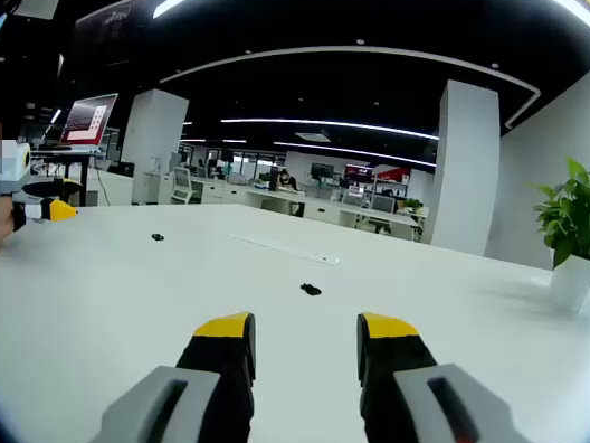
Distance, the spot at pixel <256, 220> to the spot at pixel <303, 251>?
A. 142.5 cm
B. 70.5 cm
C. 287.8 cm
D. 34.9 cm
D
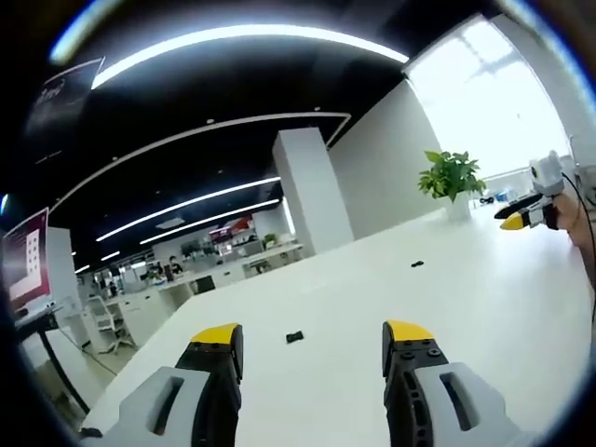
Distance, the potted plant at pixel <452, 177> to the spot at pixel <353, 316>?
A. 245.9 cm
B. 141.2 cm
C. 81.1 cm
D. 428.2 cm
C
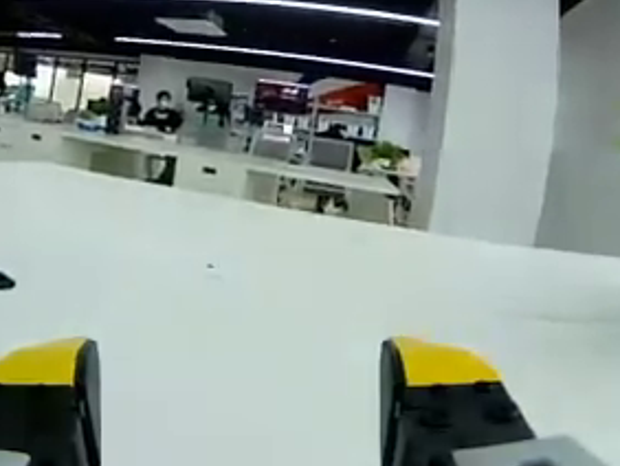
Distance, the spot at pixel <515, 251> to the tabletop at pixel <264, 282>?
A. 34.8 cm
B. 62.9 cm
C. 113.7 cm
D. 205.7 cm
B
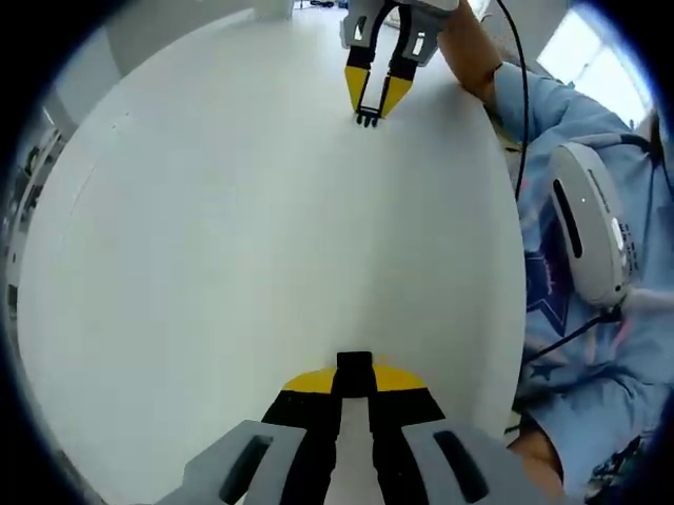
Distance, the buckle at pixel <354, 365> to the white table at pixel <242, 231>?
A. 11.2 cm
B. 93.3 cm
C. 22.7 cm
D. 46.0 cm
A
